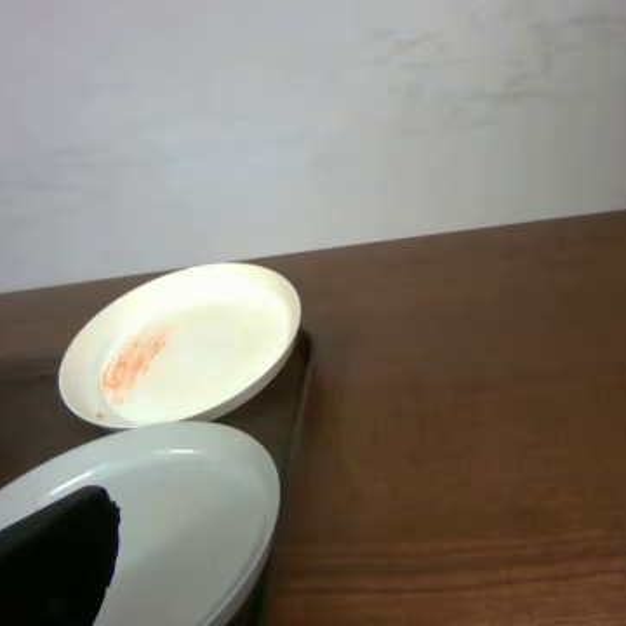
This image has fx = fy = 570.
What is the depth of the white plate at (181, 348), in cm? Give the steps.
Real size: about 18.2 cm
Opposite edges: (63, 358), (296, 332)
Size in the image = sqrt((296 - 63)^2 + (358 - 332)^2) = 234 px
Distance from the camera = focal length * real size / size in the image = 570 * 18.2 / 234 = 44.3 cm
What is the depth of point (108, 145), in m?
0.57
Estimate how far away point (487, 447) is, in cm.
33.0
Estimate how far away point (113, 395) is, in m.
0.42
